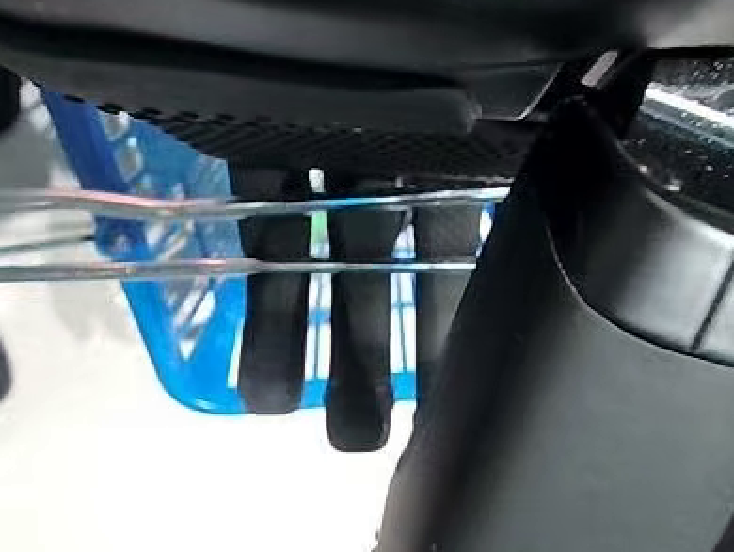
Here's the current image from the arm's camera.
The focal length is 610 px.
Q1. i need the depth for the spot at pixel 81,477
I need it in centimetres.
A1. 69.3 cm

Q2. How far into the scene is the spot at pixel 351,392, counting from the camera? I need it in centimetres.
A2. 15.4 cm

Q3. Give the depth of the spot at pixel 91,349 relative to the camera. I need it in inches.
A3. 26.2 in

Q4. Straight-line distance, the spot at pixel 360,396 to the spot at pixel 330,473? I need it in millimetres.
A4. 672 mm

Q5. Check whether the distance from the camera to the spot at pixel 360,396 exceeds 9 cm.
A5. Yep

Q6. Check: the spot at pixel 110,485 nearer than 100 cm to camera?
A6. Yep

